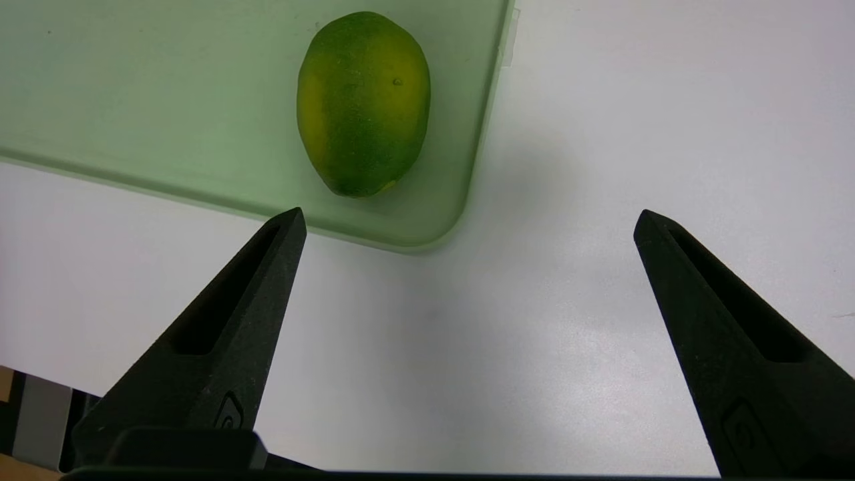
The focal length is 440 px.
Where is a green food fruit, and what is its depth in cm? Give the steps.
Pixel: (363, 82)
Edge pixels: (296, 104), (429, 104)
Span in the image = 429 - 296 = 133 px
Physical span ≈ 5.9 cm
Depth = focal length × physical span / span in the image = 440 × 5.9 / 133 = 19.5 cm
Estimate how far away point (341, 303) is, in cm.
25.4
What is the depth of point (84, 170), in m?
0.277
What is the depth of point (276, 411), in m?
0.266
